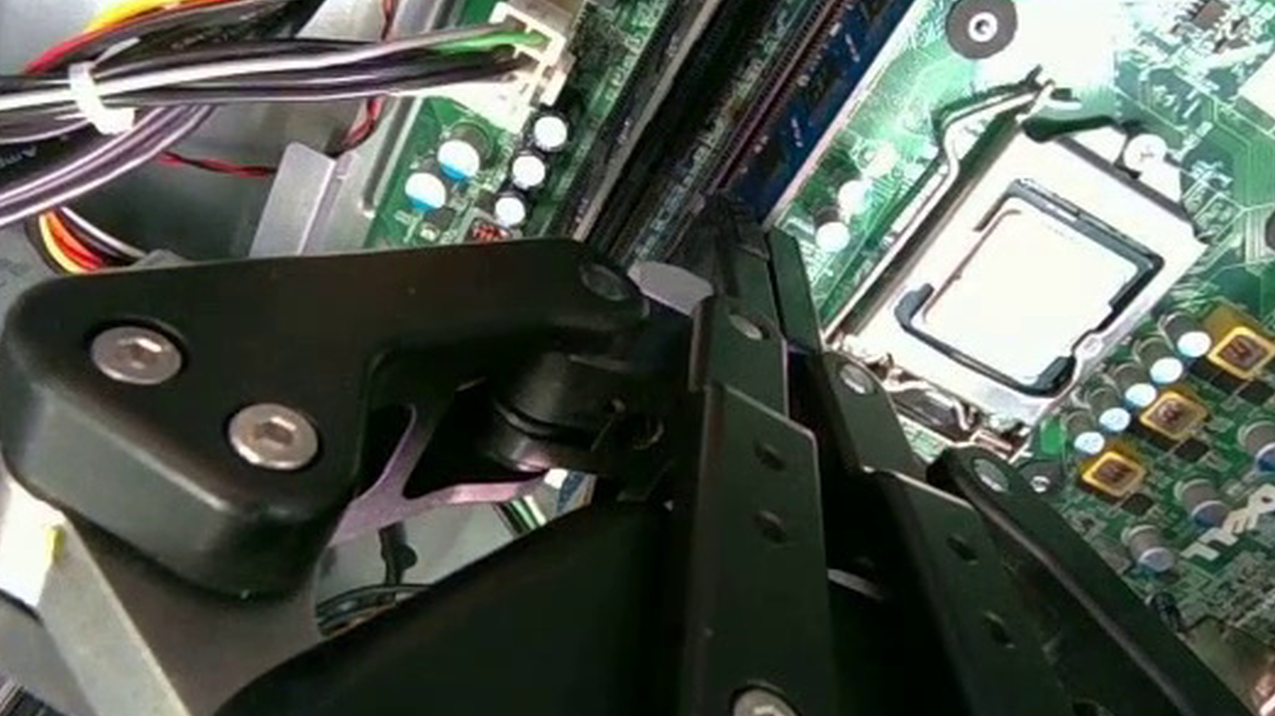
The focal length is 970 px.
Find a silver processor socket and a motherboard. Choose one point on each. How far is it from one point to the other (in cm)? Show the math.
Silver processor socket: pixel (1056, 238), depth ≈ 18.1 cm
Motherboard: pixel (1078, 84), depth ≈ 17.0 cm
Offset in the image plane ≈ 2.6 cm
Depth offset = 18.1 - 17.0 = 1.1 cm
Total distance = √(offset in the image plane² + depth offset²) = √(2.6² + 1.1²) = 2.8 cm
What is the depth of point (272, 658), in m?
0.070
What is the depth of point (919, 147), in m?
0.178
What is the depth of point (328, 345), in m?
0.086
